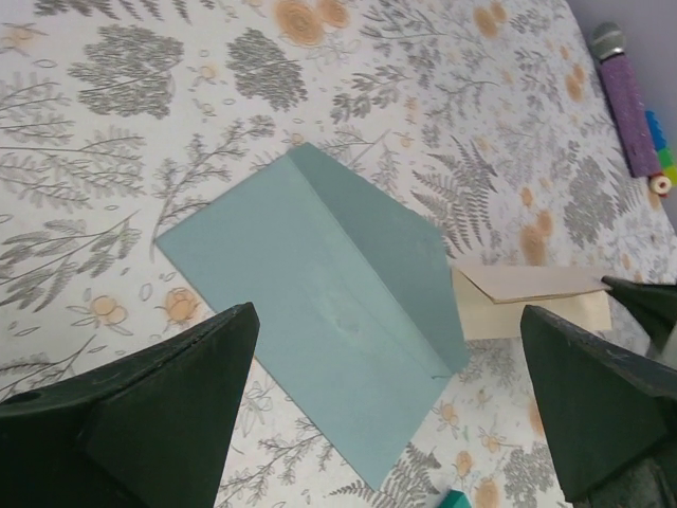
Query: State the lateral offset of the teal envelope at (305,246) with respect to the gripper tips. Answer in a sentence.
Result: The sideways correction needed to align the end effector with the teal envelope is 0.059 m to the left.
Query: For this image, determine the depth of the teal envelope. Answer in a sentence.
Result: Looking through the camera, the teal envelope is about 0.320 m away.
